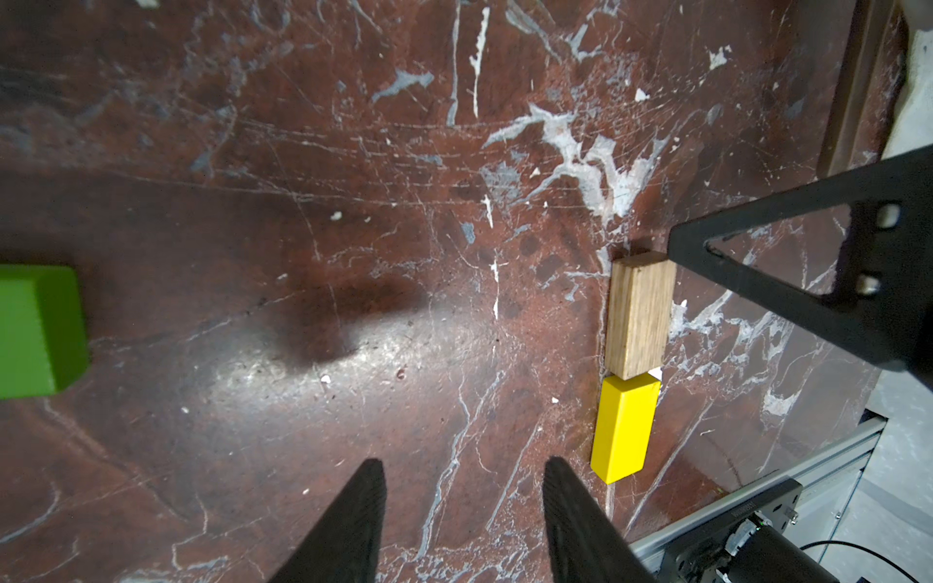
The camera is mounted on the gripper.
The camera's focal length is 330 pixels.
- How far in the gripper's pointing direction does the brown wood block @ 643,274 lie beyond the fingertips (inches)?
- 3.2 inches
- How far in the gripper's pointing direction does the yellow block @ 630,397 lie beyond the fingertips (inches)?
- 2.9 inches
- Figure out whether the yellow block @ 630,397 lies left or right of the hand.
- right
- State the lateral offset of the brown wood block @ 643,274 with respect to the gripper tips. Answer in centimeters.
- right by 8.6 centimeters
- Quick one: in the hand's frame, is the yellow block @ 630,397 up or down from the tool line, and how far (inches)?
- down by 1.7 inches
